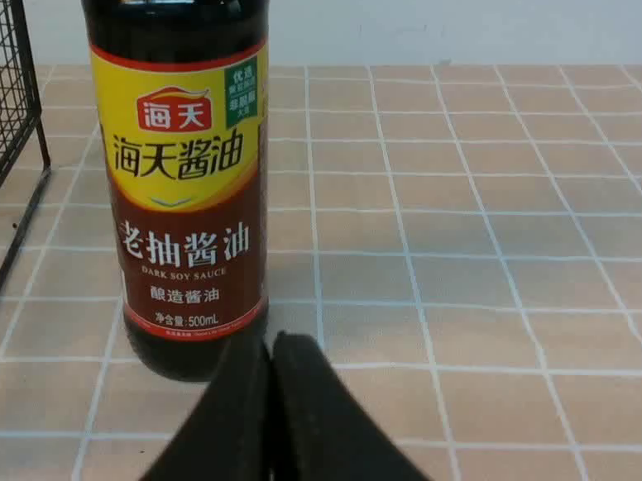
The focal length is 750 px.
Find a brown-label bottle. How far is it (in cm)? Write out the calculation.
Pixel: (182, 216)
Edges: (102, 133), (267, 133)
Apparent size = 267 − 102 = 165 px
Physical size ≈ 6.1 cm
Distance = focal length × physical size ÷ apparent size = 750 × 6.1 ÷ 165 = 27.7 cm
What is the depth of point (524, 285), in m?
0.394
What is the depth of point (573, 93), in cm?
57.1
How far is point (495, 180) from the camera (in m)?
0.477
